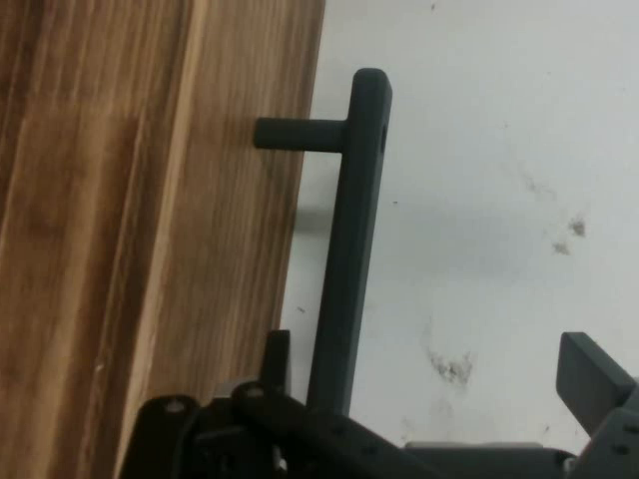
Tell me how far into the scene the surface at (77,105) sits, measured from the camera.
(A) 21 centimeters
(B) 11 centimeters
(A)
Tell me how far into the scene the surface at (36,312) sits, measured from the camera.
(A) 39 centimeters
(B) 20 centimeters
(B)
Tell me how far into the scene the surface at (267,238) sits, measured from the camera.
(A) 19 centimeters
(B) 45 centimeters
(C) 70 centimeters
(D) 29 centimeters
(D)
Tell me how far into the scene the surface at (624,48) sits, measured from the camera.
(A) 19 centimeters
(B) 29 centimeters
(B)
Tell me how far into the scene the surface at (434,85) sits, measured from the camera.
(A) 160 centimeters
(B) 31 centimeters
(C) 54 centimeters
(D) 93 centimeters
(B)
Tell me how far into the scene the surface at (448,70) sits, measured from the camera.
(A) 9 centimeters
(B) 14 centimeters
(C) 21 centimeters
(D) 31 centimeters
(D)
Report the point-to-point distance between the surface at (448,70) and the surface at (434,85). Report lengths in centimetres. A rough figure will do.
1 centimeter.
